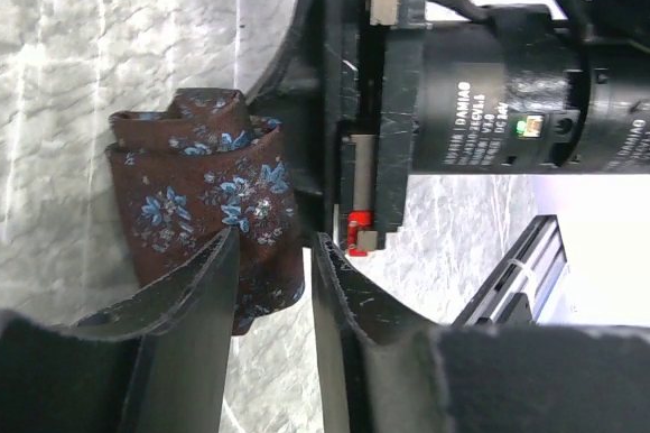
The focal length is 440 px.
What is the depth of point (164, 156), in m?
0.142
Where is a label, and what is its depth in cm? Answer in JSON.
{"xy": [479, 132], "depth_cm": 14.3}
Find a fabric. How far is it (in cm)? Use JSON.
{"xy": [197, 166], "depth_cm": 14.1}
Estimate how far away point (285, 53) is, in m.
0.140
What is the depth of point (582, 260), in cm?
62.4
